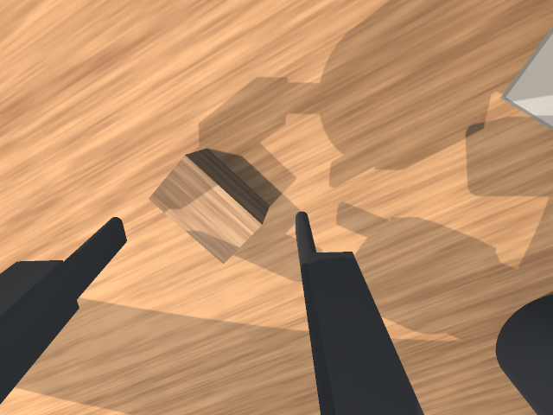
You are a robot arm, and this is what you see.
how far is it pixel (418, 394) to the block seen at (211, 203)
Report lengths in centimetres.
19.5 centimetres
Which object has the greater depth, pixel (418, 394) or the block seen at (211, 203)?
pixel (418, 394)
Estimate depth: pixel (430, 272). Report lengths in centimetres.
19.2 centimetres
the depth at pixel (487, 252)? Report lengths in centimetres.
18.6 centimetres
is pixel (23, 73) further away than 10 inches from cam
no
